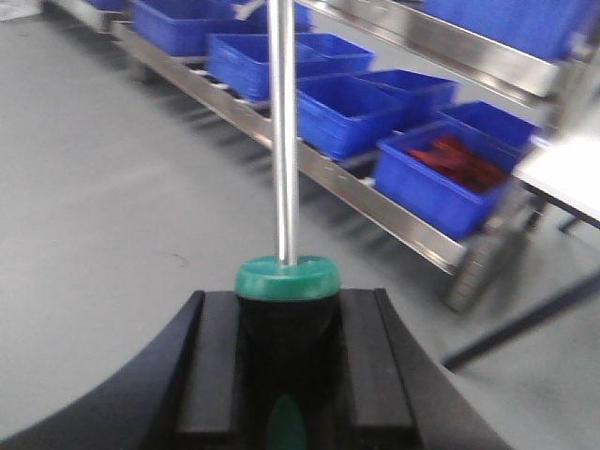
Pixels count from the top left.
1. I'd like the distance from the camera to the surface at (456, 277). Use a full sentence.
Along the camera's viewing axis, the surface at (456, 277) is 163.0 cm out.
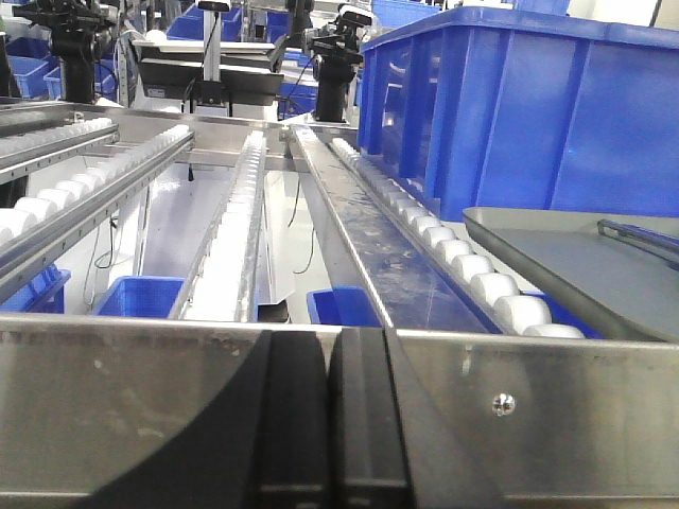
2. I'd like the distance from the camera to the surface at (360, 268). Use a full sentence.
Along the camera's viewing axis, the surface at (360, 268) is 29.2 cm out.
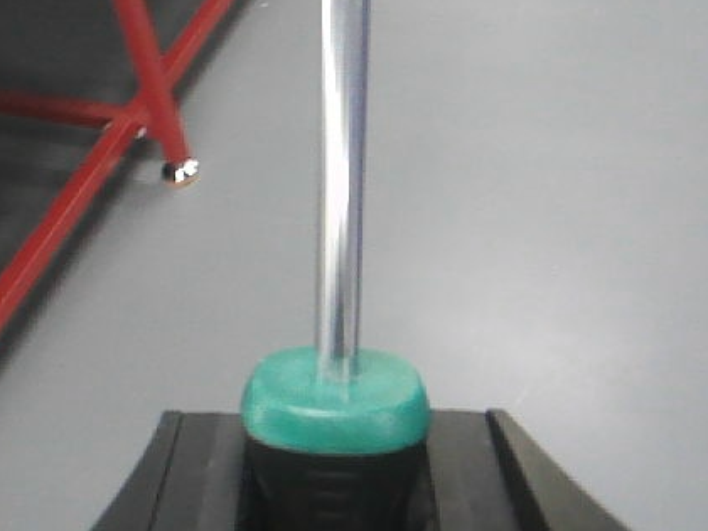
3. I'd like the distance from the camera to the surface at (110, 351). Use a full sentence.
Along the camera's viewing axis, the surface at (110, 351) is 153.6 cm out.
